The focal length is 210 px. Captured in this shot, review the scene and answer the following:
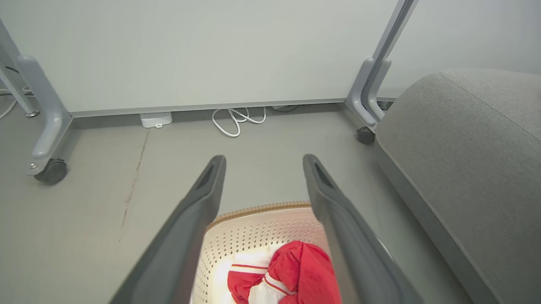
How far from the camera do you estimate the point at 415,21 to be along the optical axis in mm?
644

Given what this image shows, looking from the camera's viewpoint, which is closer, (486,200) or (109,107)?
(486,200)

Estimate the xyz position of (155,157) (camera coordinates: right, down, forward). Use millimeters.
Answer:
(-332, 33, 587)

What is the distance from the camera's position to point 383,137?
0.568 meters

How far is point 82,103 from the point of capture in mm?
553

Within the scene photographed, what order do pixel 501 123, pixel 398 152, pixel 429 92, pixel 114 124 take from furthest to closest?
pixel 114 124
pixel 398 152
pixel 429 92
pixel 501 123

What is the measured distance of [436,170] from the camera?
42.5cm

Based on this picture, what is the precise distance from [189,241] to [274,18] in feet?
1.951

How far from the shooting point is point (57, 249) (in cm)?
39.5

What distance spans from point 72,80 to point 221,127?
413 mm

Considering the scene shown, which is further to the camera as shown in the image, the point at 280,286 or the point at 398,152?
the point at 398,152

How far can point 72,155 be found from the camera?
1.819 ft

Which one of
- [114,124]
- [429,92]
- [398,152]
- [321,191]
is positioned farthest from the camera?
[114,124]

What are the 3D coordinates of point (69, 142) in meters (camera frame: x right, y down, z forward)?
(-0.592, -0.009, 0.580)

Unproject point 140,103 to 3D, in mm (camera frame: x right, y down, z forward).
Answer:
(-384, -126, 601)

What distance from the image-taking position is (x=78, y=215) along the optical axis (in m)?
0.448

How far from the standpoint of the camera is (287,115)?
81.0cm

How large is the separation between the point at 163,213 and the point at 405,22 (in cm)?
89.2

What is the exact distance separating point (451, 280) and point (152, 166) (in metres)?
0.799

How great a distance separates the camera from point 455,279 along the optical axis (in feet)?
1.498

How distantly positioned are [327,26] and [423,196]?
0.512 meters

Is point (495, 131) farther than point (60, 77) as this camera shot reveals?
No

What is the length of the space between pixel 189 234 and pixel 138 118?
30.04 inches
